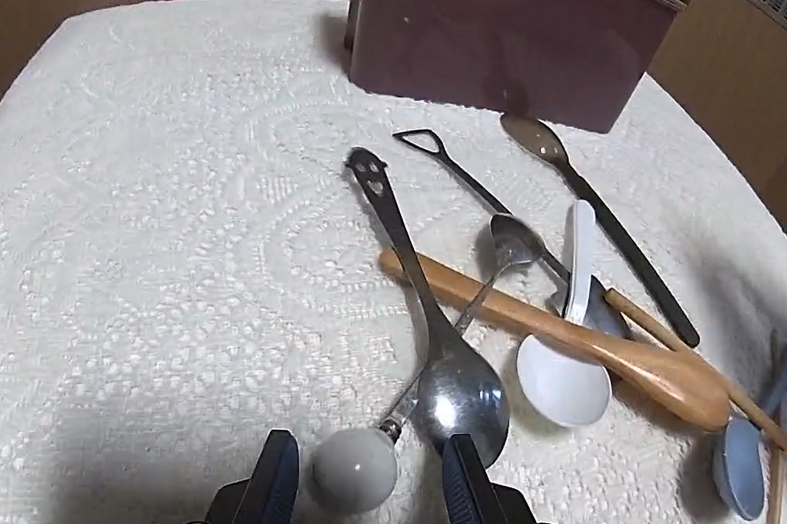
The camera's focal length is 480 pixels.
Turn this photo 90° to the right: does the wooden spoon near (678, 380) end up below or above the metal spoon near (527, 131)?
below
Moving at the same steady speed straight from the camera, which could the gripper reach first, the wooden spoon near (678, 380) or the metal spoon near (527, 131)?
the wooden spoon
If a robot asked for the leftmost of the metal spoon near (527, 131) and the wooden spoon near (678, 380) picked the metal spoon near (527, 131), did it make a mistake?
no
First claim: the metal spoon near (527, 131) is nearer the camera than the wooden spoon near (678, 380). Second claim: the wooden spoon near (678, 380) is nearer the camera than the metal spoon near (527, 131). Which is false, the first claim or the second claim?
the first claim
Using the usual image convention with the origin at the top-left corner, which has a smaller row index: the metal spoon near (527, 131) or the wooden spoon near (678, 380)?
the metal spoon
